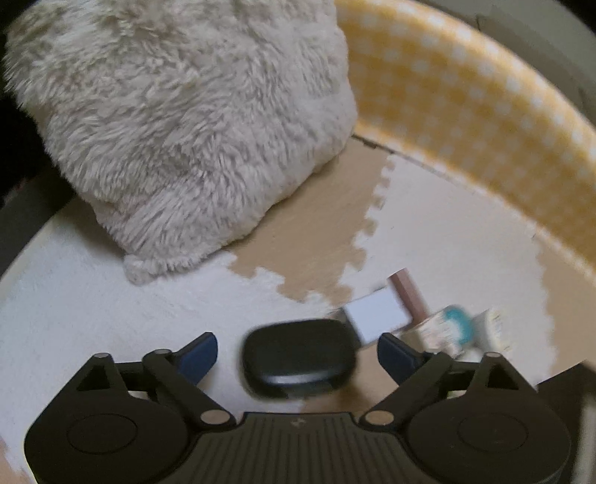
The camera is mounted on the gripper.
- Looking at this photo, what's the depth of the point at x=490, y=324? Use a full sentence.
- Looking through the camera, the point at x=490, y=324 is about 205mm away.
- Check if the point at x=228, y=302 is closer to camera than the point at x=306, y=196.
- Yes.
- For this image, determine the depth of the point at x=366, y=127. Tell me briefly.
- The point at x=366, y=127 lies at roughly 389mm from the camera.
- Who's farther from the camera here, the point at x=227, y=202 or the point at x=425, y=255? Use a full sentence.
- Of the point at x=227, y=202 and the point at x=425, y=255, the more distant from the viewpoint is the point at x=425, y=255.
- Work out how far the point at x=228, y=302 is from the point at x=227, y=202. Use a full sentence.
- Between the point at x=228, y=302 and the point at x=227, y=202, the distance is 78mm.
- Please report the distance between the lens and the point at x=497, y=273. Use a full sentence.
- The z-distance from the camera to the point at x=497, y=273 is 279mm.
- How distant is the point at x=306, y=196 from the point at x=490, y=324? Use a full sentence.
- distance from the point at x=490, y=324 to the point at x=306, y=196 is roughly 230mm
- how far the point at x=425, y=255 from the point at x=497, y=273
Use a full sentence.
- The Euclidean distance from the point at x=425, y=255 to the point at x=497, y=273 measures 112mm.
